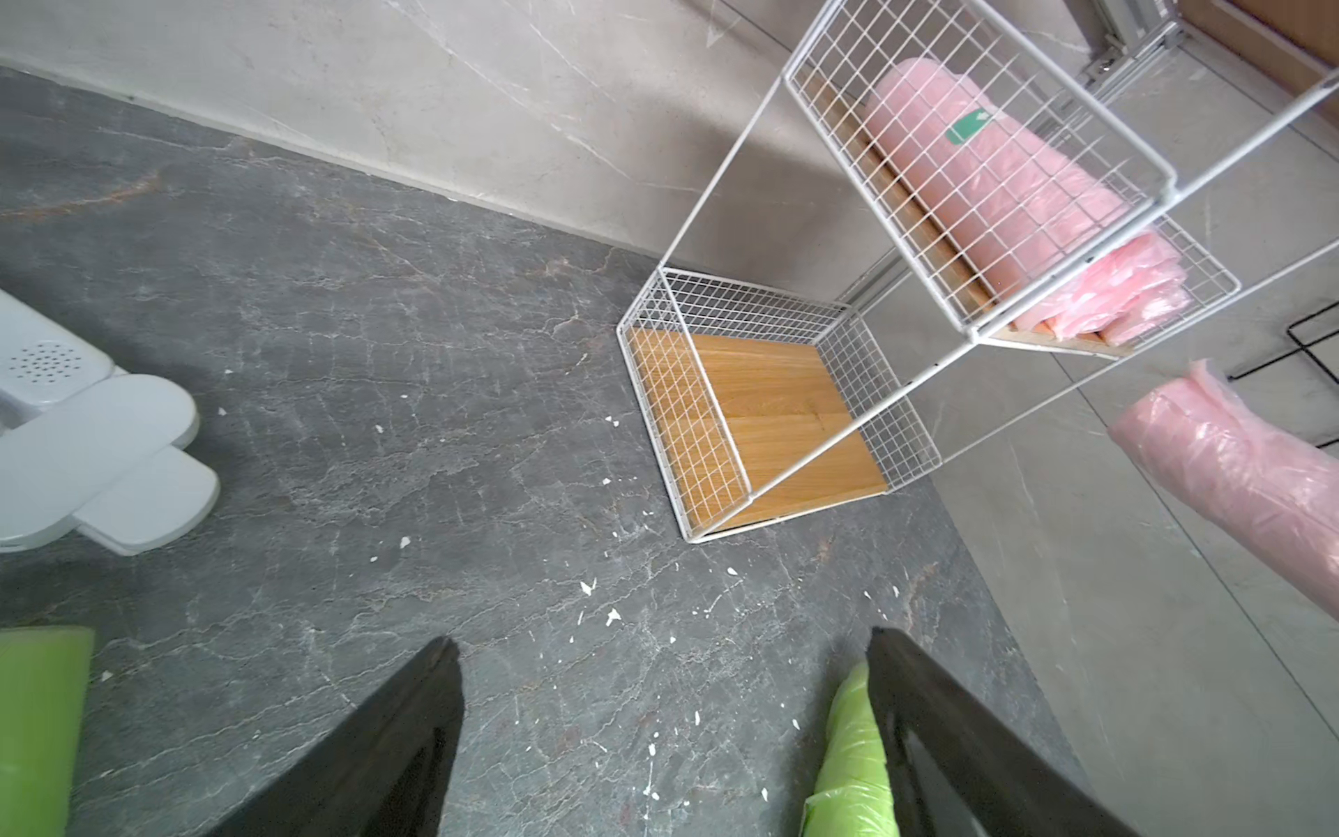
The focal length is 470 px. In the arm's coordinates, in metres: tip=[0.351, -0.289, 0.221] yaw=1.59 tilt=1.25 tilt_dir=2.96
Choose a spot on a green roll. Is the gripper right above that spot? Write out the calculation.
Green roll: at (848, 809)
Going straight down, the gripper lands at: (451, 768)
Gap right in the picture ≈ 0.224 m
Gap up in the picture ≈ -0.012 m
Picture right, in the arm's axes = (cos(yaw), sin(yaw)) = (cos(1.59), sin(1.59)) = (-0.019, 1.000)
Picture up, in the arm's axes = (-sin(yaw), cos(yaw)) = (-1.000, -0.019)
Move = gap right · picture right + gap up · picture up = 0.224 · (-0.019, 1.000) + (-0.012) · (-1.000, -0.019) = (0.008, 0.224) m
Target = tip + move = (0.351, -0.289) + (0.008, 0.224) = (0.359, -0.065) m
Distance to move = √(0.008² + 0.224²) = 0.224 m
Lined up (within 0.02 m)? 0.224 ≥ 0.02, so no
